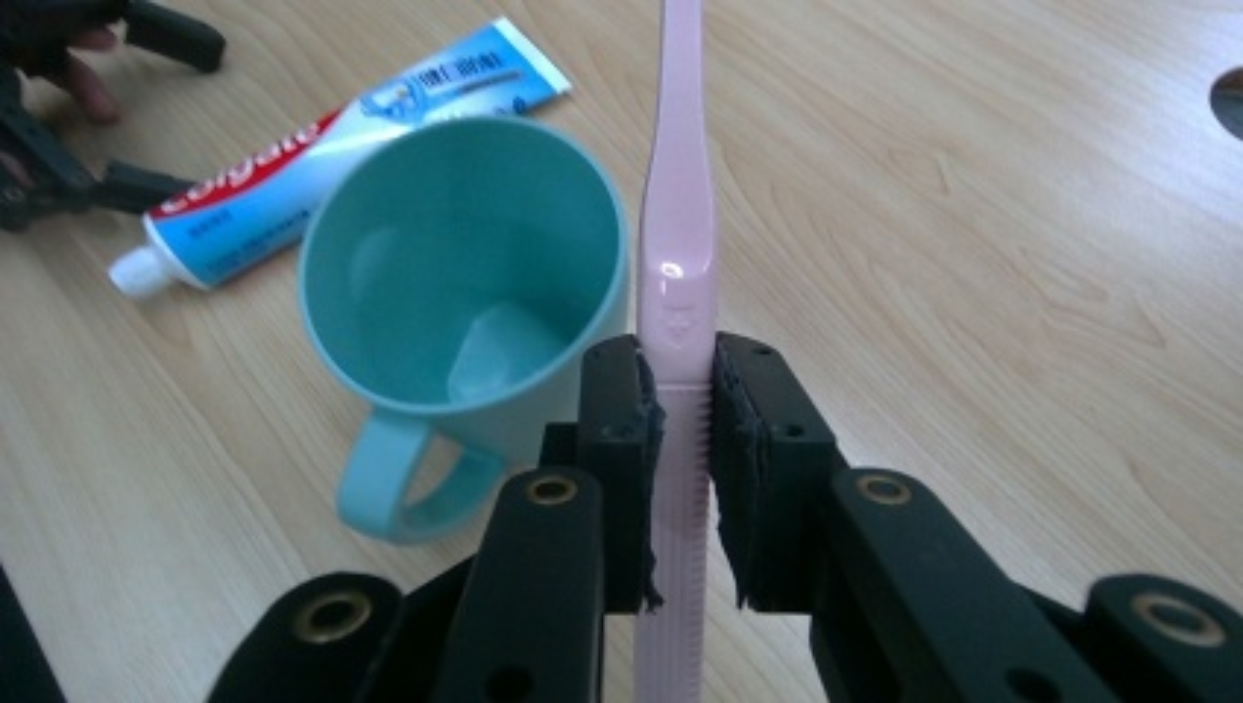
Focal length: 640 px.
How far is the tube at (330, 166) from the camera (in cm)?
27.9
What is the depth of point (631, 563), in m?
0.08
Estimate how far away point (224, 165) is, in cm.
31.1
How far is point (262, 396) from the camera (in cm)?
26.3
